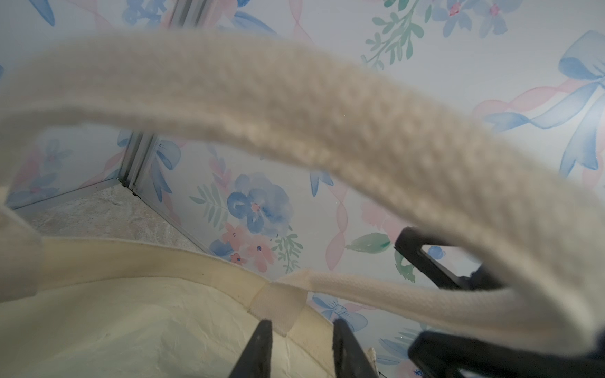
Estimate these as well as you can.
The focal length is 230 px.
How far off is the spot at pixel x=36, y=28 from the spot at pixel x=399, y=372? [centimetres] No need to be exact. -> 86
Say which is more distant from the camera: the spot at pixel x=148, y=8 or the spot at pixel x=426, y=335. -> spot at pixel x=148, y=8
How far away from the viewer does the spot at pixel x=36, y=28 sit? [centimetres] No need to be exact. -> 27
Is the distance from the camera to the spot at pixel x=38, y=168 smaller than the distance from the camera to the spot at pixel x=399, y=372? -> yes
the depth at the spot at pixel x=520, y=96? [centimetres] No need to be exact. -> 34
